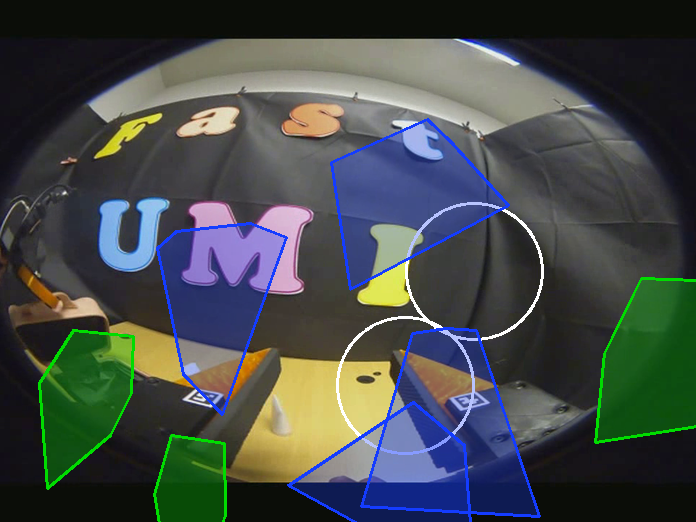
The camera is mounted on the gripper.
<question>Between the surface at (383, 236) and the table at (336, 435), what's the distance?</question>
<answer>661 mm</answer>
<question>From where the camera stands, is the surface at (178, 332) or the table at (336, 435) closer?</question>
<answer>The table at (336, 435)</answer>
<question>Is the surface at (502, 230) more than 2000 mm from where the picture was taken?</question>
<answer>Nope</answer>
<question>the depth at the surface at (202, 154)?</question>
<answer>619 mm</answer>
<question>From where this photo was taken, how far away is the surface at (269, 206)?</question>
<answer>672 mm</answer>
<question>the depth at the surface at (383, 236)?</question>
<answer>748 mm</answer>
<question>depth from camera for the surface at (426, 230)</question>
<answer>794 mm</answer>
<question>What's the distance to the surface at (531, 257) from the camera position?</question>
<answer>709 mm</answer>
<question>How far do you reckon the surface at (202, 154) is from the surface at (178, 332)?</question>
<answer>739 mm</answer>
